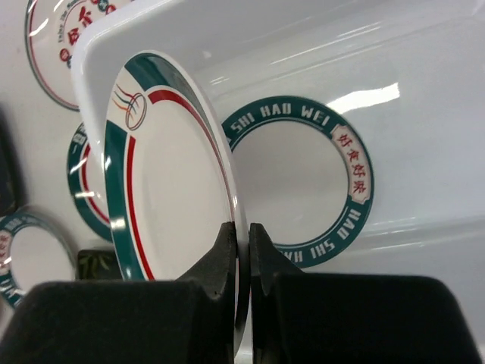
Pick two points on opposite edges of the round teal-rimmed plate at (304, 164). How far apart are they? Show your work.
True size ≈ 19.8 cm
Opposite edges: (283, 96), (328, 259)
Size in the image = √((328 − 283)² + (259 − 96)²) = 169 px
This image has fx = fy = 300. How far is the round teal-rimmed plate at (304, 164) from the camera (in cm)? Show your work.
Depth = focal length × true size ÷ size in the image = 300 × 19.8 ÷ 169 = 35.1 cm
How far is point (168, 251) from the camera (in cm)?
22.9
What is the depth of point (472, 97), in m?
0.292
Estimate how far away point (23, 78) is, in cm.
46.8
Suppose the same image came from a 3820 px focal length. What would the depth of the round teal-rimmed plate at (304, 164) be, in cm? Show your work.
Depth = focal length × true size ÷ size in the image = 3820 × 19.8 ÷ 169 = 447.6 cm
